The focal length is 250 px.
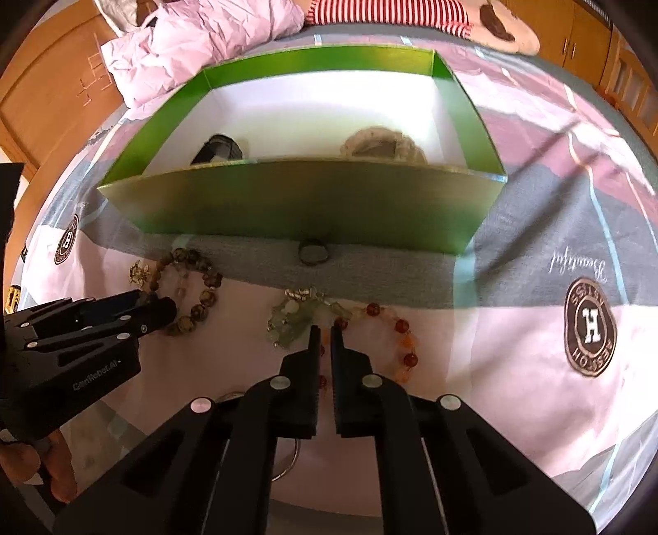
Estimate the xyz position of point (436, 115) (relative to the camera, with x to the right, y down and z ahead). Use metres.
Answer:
(0.112, -0.152, 0.201)

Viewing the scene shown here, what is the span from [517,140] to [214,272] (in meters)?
0.333

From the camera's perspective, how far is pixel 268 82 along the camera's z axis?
0.235 metres

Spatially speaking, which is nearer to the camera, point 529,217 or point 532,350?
point 532,350

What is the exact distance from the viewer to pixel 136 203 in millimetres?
150

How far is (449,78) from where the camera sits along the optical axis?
0.476 ft

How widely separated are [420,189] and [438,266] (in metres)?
0.063

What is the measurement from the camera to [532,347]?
117 mm

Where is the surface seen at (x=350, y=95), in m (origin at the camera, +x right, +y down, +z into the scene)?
(0.030, -0.198, 0.240)

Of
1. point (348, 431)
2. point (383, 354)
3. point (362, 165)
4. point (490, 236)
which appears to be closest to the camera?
point (348, 431)

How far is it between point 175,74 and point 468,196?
641mm

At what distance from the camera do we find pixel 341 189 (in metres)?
0.117

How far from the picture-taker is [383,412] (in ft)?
0.208

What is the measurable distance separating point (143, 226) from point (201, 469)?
215 mm

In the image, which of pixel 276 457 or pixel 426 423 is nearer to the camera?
pixel 426 423

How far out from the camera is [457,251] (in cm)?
14.7

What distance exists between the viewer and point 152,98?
1.260 feet
